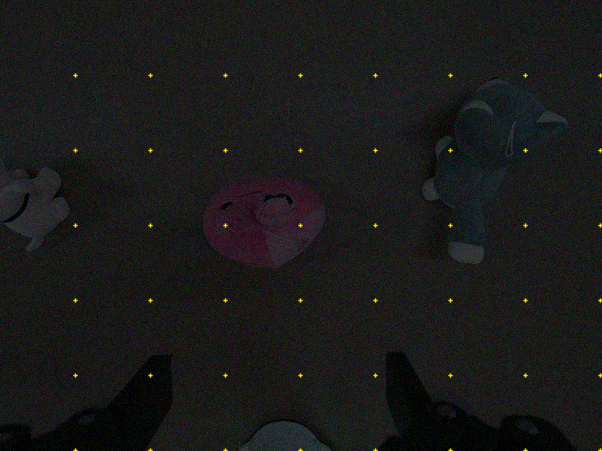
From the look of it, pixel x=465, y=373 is 70.4 cm from the camera.
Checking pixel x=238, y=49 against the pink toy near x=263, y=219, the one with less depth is the pink toy near x=263, y=219.
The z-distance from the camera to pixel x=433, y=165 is 63.0 cm.
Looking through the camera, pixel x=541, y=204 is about 63.8 cm away.
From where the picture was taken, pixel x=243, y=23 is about 59.6 cm away.
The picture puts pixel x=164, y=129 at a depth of 63.1 cm.
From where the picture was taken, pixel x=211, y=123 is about 62.7 cm away.
